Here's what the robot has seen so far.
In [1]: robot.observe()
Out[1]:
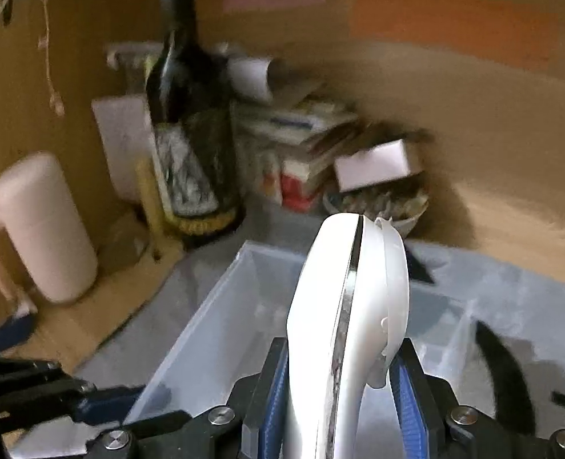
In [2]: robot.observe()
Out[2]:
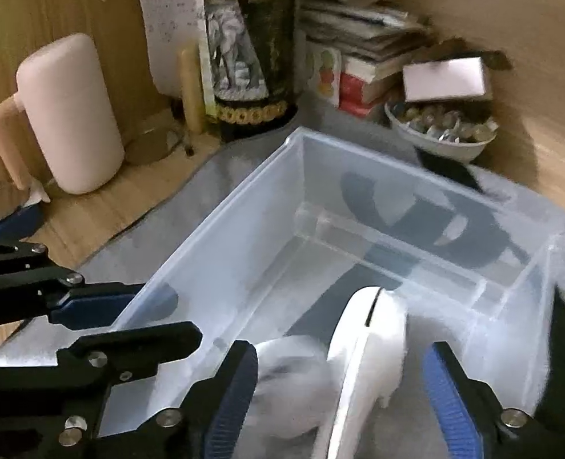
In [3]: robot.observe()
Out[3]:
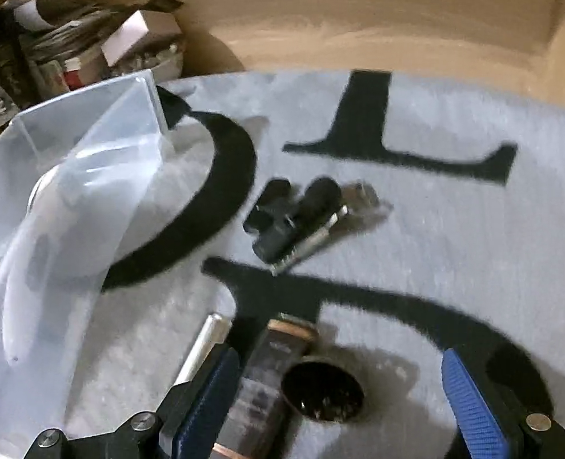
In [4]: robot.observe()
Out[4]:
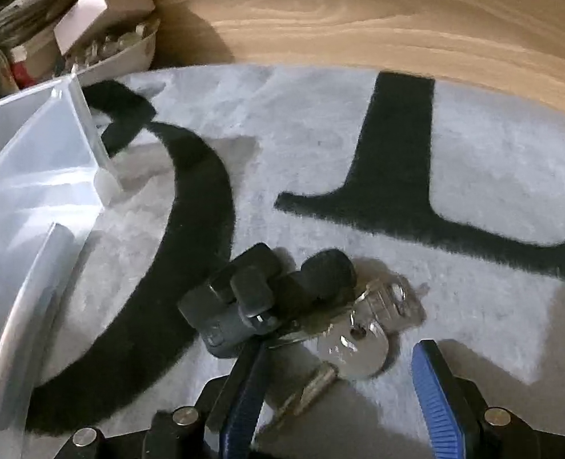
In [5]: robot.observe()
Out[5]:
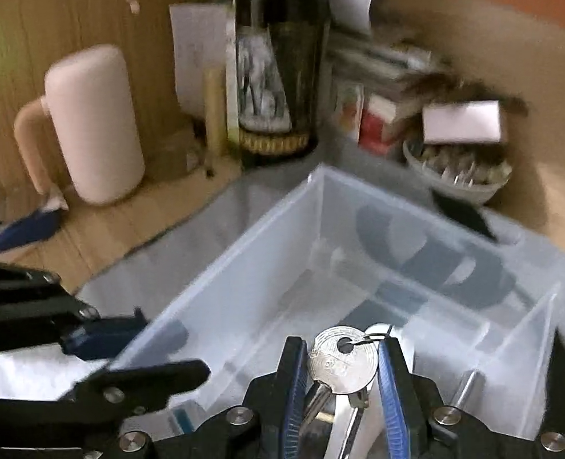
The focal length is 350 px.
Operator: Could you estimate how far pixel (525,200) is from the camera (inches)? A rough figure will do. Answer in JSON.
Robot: {"value_in": 12}
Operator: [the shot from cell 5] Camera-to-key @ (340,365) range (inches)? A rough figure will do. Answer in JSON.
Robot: {"value_in": 4}
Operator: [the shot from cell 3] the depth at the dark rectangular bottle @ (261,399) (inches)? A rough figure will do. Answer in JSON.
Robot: {"value_in": 5}
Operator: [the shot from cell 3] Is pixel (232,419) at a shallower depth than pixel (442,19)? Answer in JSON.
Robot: {"value": true}
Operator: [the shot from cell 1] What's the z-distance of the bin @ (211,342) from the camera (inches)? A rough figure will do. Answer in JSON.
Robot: {"value_in": 9}
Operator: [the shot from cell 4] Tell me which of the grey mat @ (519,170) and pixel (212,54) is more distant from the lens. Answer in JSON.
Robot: {"value": "pixel (212,54)"}
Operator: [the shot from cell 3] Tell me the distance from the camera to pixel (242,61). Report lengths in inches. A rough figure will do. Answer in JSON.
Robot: {"value_in": 16}
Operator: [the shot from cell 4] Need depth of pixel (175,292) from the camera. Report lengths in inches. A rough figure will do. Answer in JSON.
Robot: {"value_in": 6}
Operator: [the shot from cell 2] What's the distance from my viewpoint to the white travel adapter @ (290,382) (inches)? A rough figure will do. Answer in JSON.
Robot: {"value_in": 6}
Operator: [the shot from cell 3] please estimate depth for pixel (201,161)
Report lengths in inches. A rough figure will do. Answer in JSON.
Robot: {"value_in": 10}
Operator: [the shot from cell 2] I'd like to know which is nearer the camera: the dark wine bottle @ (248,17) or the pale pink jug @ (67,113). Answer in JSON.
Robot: {"value": "dark wine bottle"}
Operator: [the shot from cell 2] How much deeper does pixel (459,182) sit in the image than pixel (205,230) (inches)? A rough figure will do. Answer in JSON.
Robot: {"value_in": 4}
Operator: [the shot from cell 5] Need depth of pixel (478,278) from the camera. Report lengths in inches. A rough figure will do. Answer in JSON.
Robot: {"value_in": 7}
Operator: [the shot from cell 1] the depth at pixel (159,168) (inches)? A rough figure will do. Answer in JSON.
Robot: {"value_in": 14}
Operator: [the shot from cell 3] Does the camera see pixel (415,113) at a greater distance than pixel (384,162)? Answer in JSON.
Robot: {"value": true}
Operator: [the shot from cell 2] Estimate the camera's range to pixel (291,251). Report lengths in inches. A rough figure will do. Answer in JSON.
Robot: {"value_in": 9}
